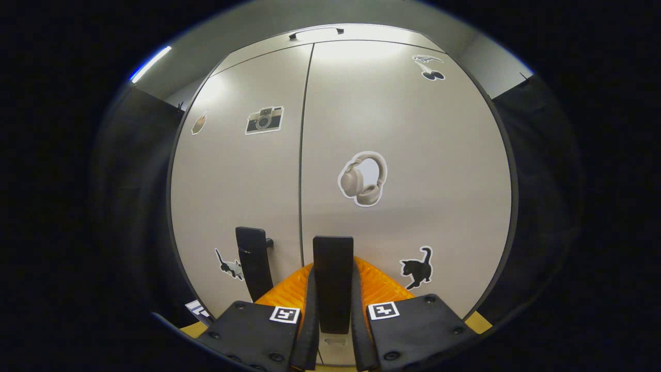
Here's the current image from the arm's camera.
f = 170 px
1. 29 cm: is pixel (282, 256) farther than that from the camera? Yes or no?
no
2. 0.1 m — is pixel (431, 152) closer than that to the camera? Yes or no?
no
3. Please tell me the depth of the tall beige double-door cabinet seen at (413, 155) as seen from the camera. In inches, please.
5.7 in
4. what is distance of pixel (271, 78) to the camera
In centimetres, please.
17.8 cm
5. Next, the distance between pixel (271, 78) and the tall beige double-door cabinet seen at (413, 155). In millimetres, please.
228 mm
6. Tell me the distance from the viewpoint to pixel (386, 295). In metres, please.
0.076 m
